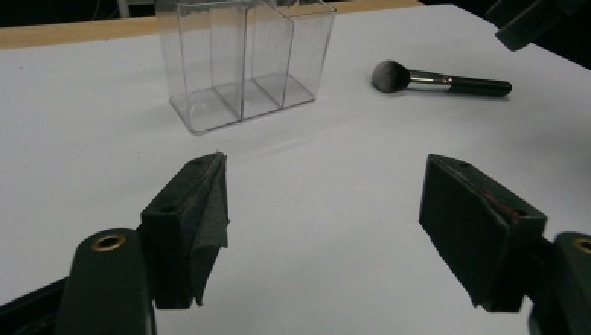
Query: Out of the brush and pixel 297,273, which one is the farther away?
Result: The brush
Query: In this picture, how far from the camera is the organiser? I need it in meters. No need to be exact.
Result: 0.23 m
